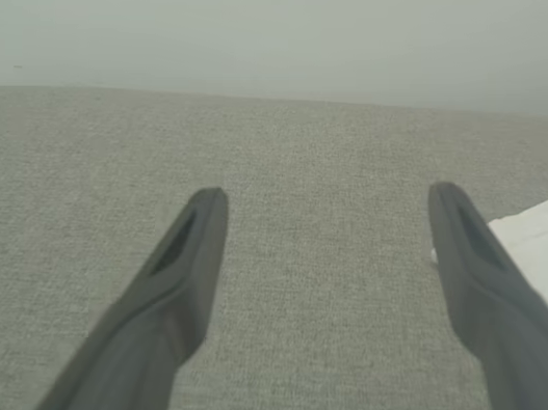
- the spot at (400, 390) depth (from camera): 7.6 in.
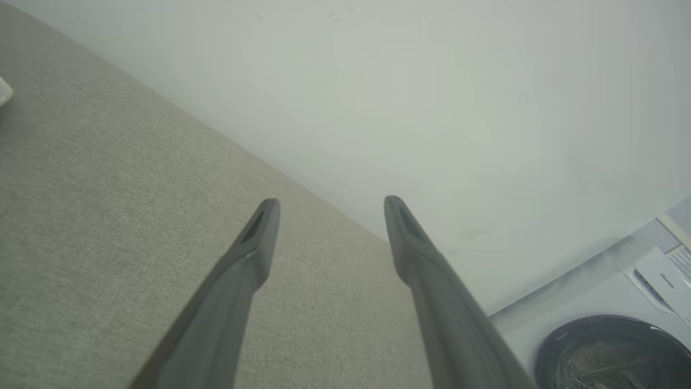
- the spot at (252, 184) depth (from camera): 14.5 in.
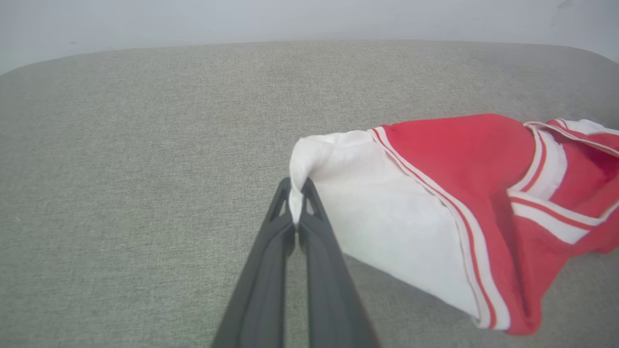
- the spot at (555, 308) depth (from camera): 6.4 in.
